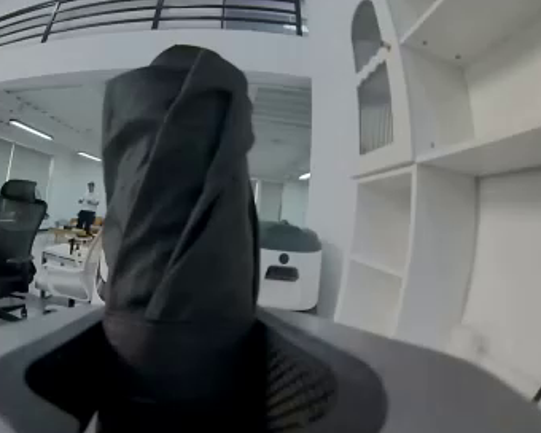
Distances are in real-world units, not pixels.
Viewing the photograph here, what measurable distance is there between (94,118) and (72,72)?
1984 mm

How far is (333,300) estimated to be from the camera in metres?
1.382

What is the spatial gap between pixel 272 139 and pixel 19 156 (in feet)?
20.067

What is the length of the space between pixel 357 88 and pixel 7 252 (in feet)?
7.474

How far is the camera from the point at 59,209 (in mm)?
4568

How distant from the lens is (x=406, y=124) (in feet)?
1.867

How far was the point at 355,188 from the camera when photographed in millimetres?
835

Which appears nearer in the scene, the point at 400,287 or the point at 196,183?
the point at 196,183

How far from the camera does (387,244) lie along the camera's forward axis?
0.859m

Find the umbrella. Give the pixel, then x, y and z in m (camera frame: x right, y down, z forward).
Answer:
(179,201), at (-0.031, -0.005, 0.078)

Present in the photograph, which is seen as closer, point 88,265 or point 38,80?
point 88,265

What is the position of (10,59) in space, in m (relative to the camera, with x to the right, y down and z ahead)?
(-2.833, -1.818, 1.302)

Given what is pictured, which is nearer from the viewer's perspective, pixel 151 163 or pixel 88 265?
pixel 151 163

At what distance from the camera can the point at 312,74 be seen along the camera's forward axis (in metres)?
2.032

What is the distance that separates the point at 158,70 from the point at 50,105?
449.5cm

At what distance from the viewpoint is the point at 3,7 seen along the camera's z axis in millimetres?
1269

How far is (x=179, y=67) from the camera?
3.04 inches

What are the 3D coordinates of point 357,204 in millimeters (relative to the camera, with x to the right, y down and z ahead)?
(288, -36, 827)
